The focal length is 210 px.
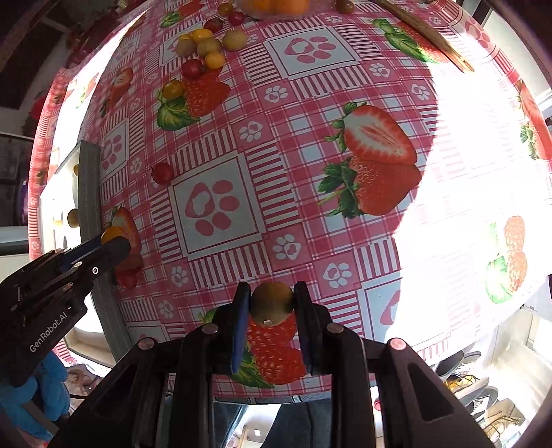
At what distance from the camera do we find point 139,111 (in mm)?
184

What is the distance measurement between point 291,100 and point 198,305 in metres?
0.187

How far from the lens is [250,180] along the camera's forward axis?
0.508 ft

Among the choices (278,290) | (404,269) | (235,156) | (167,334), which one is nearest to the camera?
(278,290)

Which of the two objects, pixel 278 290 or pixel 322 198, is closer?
pixel 278 290

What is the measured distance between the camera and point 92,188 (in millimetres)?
188

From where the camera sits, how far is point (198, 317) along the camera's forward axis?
0.554 feet

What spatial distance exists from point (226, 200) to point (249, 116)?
7.2 centimetres

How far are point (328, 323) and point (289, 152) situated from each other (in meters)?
0.119

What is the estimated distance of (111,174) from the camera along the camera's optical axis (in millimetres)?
194

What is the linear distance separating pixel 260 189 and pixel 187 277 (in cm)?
9.7

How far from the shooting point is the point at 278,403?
150mm

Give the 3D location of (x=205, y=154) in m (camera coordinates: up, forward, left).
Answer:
(0.068, 0.163, 0.055)

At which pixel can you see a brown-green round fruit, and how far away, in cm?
(270,303), 10.6 cm

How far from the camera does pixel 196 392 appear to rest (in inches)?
1.73

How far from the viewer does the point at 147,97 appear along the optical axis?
0.181 metres

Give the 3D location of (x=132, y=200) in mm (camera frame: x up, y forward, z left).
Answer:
(36, 184, 143)

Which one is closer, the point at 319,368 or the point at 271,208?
the point at 319,368
